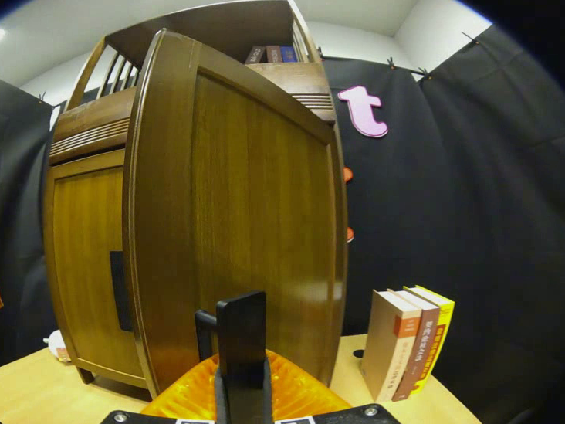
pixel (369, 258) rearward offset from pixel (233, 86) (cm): 64.3
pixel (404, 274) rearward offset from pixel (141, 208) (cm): 71.1
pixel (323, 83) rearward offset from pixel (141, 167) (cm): 16.6
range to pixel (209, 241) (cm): 13.1
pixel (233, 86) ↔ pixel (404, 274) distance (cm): 88.6
